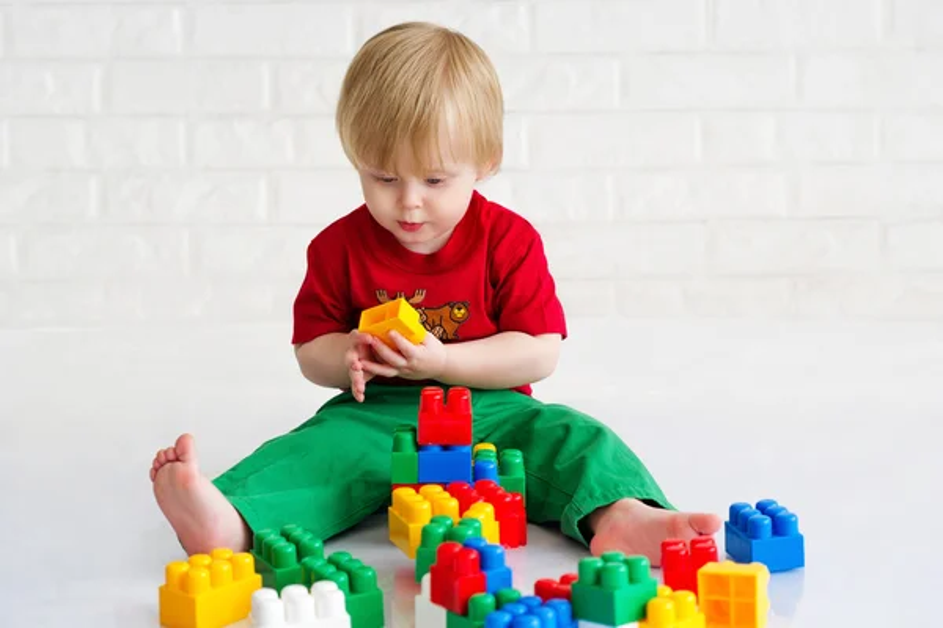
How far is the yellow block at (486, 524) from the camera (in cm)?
172.0
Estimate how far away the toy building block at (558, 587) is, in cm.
154.9
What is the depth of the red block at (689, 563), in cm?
164.9
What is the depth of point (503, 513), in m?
1.800
